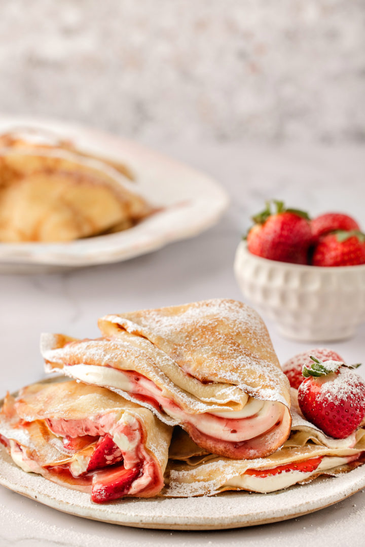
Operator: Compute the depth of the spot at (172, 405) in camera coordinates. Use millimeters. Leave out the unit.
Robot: 441
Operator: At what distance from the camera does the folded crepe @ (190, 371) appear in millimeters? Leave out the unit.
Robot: 444
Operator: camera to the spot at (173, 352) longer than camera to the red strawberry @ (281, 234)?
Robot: No.
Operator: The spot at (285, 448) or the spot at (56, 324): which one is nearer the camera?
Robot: spot at (285, 448)
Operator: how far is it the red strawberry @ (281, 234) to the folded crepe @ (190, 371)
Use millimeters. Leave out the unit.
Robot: 208
